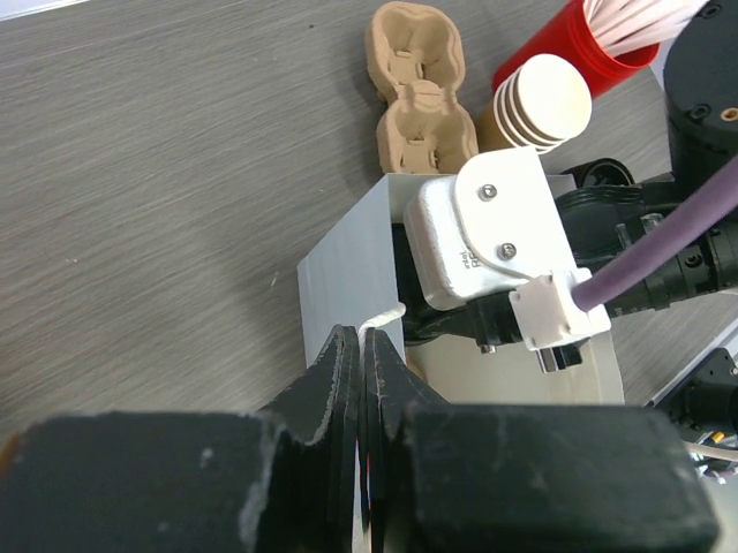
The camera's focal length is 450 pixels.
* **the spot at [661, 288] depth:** 7.3 in
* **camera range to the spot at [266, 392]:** 17.3 in
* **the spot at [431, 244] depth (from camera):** 5.7 in
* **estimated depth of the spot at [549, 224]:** 5.7 in
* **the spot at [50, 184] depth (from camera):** 15.9 in
